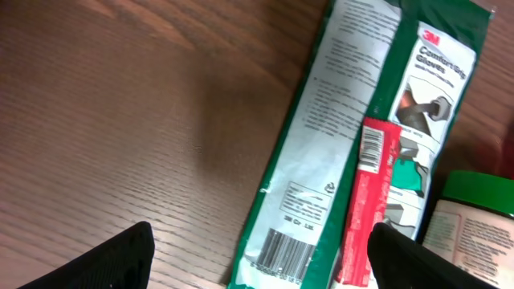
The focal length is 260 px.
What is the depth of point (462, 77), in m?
0.213
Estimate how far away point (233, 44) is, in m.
0.197
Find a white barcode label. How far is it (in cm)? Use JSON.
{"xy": [372, 143], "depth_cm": 19.4}
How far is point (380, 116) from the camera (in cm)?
19.8
